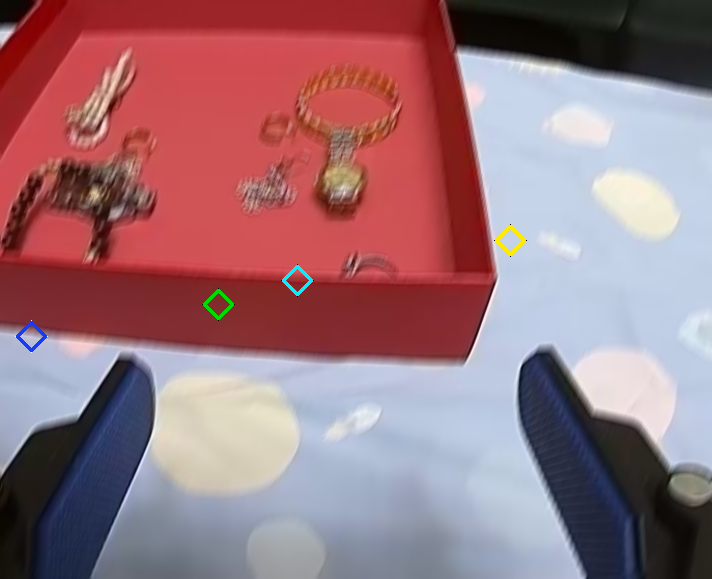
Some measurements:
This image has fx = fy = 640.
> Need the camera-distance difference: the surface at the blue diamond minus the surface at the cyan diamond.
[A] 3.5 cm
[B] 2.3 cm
A
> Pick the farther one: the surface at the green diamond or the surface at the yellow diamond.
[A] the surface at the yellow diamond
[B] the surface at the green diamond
A
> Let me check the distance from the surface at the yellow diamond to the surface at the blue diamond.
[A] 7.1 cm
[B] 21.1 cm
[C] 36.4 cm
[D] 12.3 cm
B
